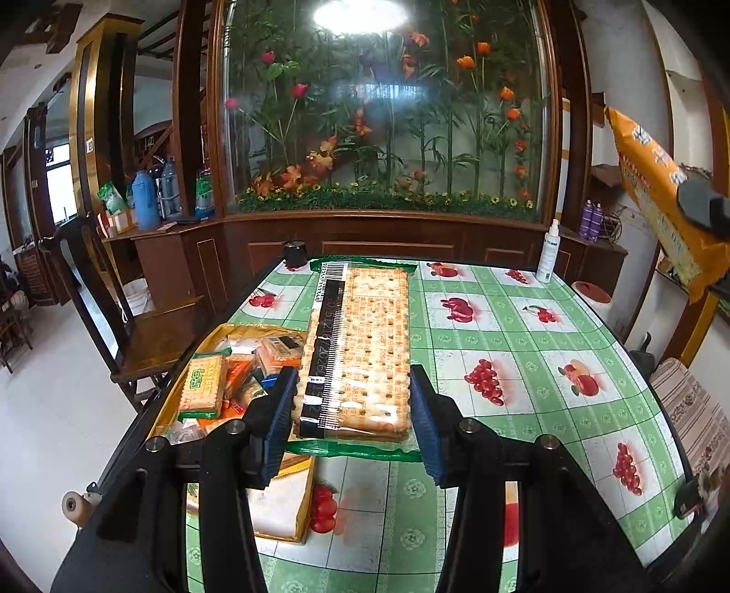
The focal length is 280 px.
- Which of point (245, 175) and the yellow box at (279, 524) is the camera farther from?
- point (245, 175)
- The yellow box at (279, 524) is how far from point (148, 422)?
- 0.22 metres
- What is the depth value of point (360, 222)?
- 1.33 metres
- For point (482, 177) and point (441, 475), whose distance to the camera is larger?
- point (482, 177)
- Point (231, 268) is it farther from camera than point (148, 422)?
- yes
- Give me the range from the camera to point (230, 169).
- 1.31 metres
